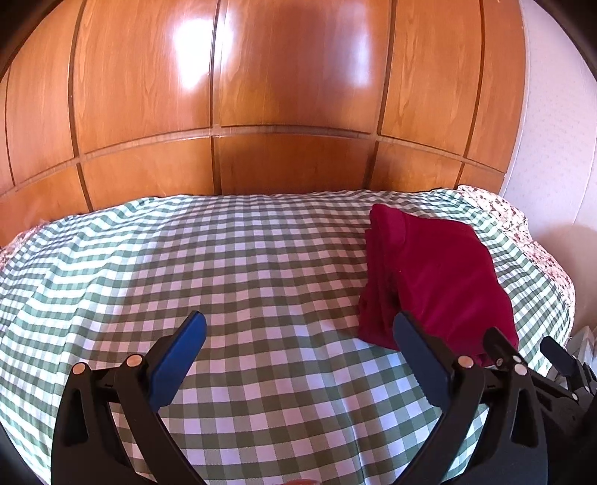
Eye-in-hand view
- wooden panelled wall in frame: yes
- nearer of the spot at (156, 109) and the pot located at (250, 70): no pot in view
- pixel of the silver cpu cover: no silver cpu cover visible
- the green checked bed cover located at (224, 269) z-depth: 29 centimetres
